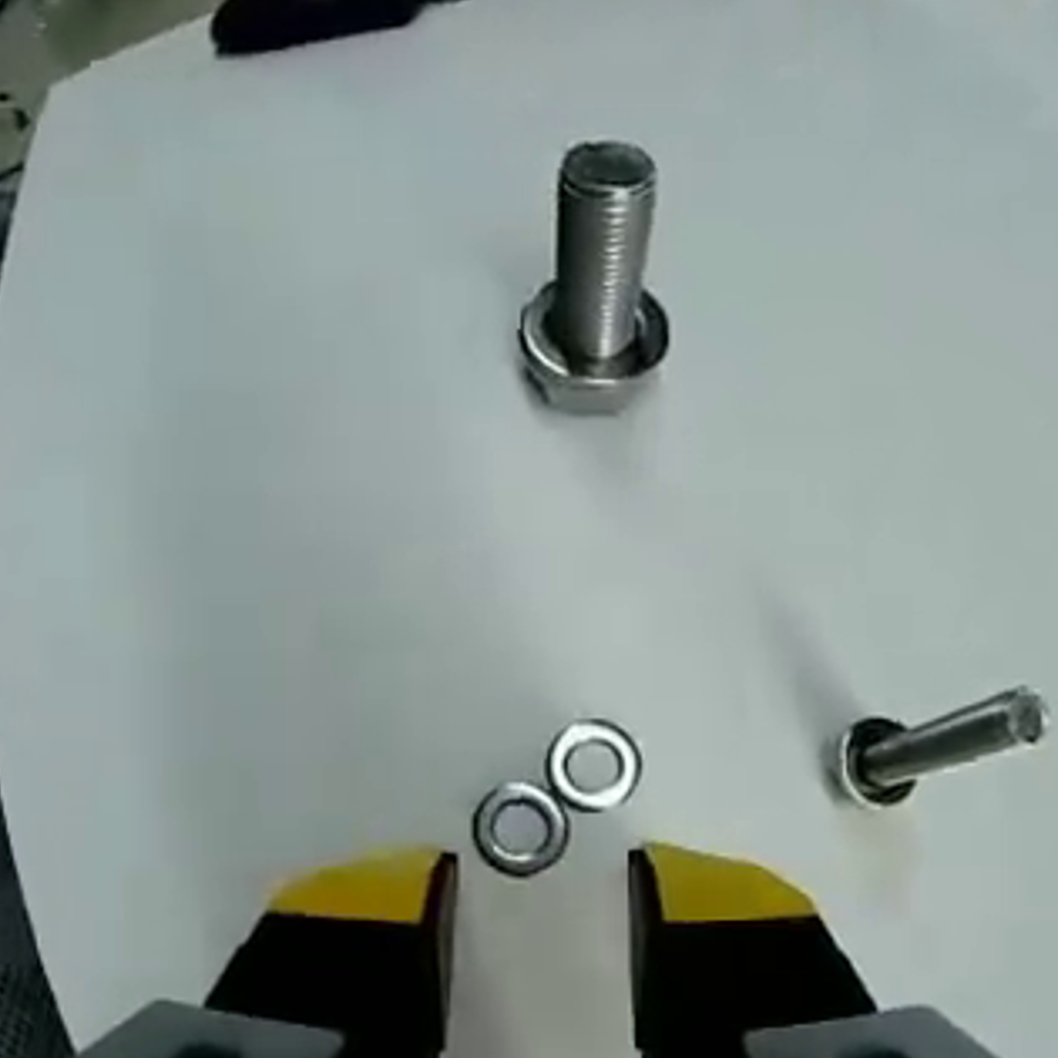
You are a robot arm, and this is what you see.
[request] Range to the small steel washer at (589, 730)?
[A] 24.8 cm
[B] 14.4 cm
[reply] [B] 14.4 cm
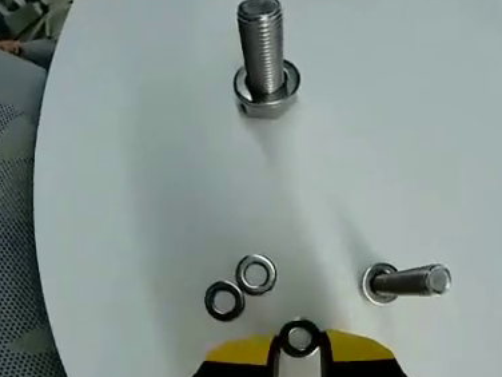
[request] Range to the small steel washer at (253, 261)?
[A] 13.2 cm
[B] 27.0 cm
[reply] [A] 13.2 cm
